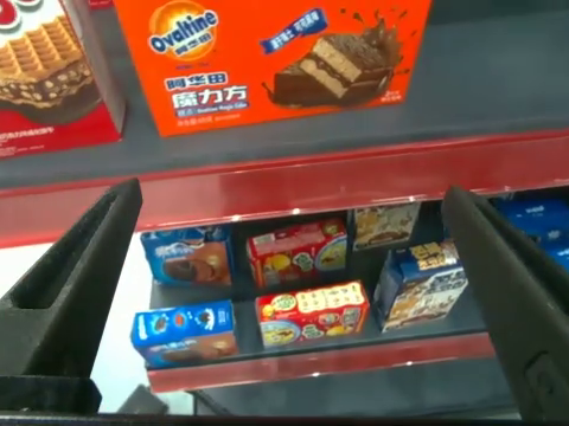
<question>Looking at this photo, what's the depth of the orange cake box seen at (273, 59)? Roughly is fine. Write numbers in words.</question>
<answer>Two hundred thirty-seven millimetres.</answer>
<question>At what distance from the camera does the wafer box seen at (12, 71) appear? Roughly is fine. Write numbers in words.</question>
<answer>Two hundred sixteen millimetres.</answer>
<question>What's the as-the-crow-flies distance from the point at (294, 240) to the orange cake box seen at (273, 59)? Roughly is fine. Write numbers in words.</question>
<answer>Three hundred eighty-four millimetres.</answer>
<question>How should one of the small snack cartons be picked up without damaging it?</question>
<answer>Grip the carton gently by its opposite sides so the cardboard isn't crushed, and lift it clear of the shelf edge before pulling it out.</answer>
<question>How far is the point at (336, 312) from me, looking through this camera? Roughly is fine. Write numbers in words.</question>
<answer>Five hundred forty-one millimetres.</answer>
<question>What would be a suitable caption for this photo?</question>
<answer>A gripper reaches toward shelves stocked with colorful boxes of packaged snacks.</answer>
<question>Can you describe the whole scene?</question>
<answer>The camera looks at dark store-style shelves with red front edges, with dark gripper fingers visible at both sides. Larger snack boxes stand on the upper shelf, while smaller blue, red and mixed-color cartons are arranged on the lower one. Many of the packages show pictures of cookies, cakes or other treats.</answer>
